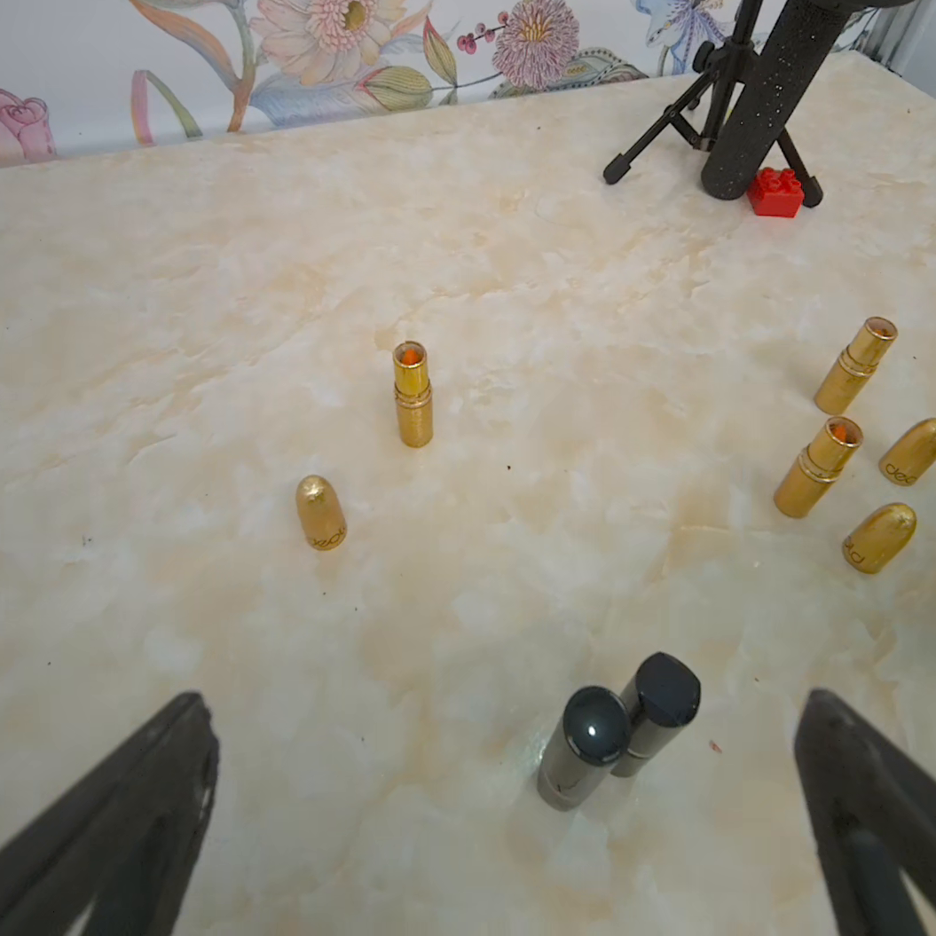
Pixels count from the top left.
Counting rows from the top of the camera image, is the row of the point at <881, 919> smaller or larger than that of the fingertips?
larger
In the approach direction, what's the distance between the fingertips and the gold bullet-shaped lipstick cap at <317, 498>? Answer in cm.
14.9
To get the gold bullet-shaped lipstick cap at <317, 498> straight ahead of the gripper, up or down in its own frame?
down
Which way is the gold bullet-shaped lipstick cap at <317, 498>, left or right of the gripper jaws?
left
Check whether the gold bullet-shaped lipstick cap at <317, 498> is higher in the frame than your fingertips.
yes
